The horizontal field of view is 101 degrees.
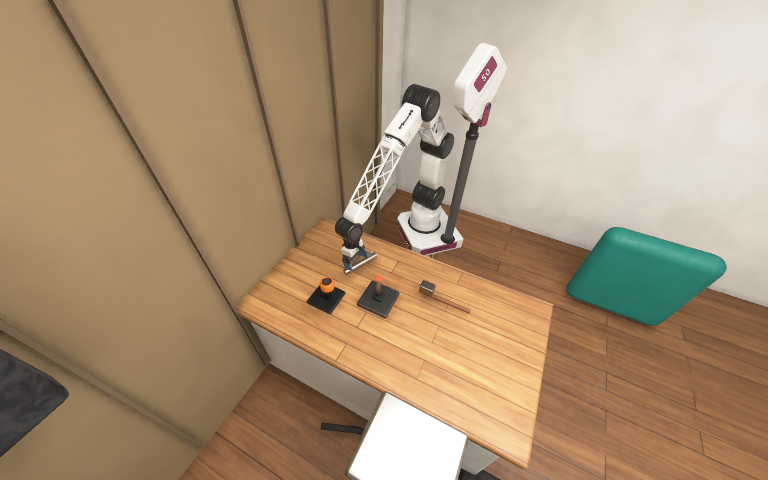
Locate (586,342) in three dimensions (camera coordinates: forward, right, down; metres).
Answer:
(2.262, 1.443, 0.730)

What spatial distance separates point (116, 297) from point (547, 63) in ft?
8.701

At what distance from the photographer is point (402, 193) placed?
11.234 ft

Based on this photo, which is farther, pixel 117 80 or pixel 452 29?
pixel 452 29

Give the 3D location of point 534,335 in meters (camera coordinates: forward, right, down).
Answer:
(1.449, 0.687, 0.436)

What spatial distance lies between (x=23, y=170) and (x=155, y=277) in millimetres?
476

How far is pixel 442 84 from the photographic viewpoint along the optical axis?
8.389 ft

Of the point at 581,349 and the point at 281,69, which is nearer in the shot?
the point at 281,69

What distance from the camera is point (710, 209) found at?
2263 mm

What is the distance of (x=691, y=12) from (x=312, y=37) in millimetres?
2037

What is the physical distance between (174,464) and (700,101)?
351.5 cm

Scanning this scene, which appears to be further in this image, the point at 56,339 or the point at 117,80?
the point at 56,339

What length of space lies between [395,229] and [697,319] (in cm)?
246.0

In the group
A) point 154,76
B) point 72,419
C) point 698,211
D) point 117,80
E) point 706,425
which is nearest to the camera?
point 117,80

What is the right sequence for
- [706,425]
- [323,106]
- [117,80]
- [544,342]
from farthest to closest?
[706,425], [323,106], [544,342], [117,80]

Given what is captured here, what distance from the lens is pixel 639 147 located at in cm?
222.0

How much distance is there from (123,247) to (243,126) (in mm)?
575

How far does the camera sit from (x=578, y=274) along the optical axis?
2.358m

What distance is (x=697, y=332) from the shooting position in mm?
2338

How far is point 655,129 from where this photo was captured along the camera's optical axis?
211.5cm

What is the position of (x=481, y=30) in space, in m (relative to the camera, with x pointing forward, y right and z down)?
(2.206, 0.677, -1.456)

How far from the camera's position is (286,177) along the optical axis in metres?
1.535

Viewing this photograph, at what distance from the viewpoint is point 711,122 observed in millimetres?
1967
